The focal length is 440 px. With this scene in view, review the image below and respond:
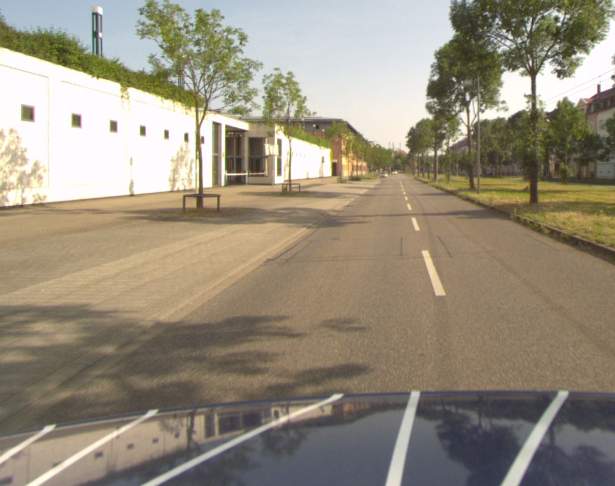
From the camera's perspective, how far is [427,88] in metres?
26.4

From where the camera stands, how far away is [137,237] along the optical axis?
1201 cm

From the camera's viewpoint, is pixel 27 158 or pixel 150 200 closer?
pixel 27 158

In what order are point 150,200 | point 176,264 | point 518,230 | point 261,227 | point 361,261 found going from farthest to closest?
point 150,200, point 261,227, point 518,230, point 176,264, point 361,261

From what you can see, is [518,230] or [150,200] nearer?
[518,230]

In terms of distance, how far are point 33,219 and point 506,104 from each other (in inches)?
964

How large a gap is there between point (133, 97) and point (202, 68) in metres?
11.5

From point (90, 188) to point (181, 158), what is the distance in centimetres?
829

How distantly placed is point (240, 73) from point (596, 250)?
1155 centimetres

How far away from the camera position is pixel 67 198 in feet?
67.8

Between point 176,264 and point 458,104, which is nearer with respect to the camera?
point 176,264

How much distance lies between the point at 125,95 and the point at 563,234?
71.2 feet

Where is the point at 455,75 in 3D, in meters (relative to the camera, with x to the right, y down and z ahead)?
(8.32, -9.30, 22.40)

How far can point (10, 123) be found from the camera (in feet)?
58.1

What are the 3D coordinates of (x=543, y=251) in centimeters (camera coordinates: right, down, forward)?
(465, 24, 792)

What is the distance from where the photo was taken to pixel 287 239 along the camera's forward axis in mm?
11310

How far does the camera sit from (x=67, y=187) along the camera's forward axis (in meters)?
20.6

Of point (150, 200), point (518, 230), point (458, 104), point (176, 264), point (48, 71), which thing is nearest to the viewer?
point (176, 264)

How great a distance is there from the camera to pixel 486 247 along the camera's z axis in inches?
348

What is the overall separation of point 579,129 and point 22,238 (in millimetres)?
38743

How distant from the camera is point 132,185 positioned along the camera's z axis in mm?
24742

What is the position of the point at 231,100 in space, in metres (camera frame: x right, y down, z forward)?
(-2.29, -4.62, 14.67)

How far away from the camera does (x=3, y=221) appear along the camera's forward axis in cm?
1547
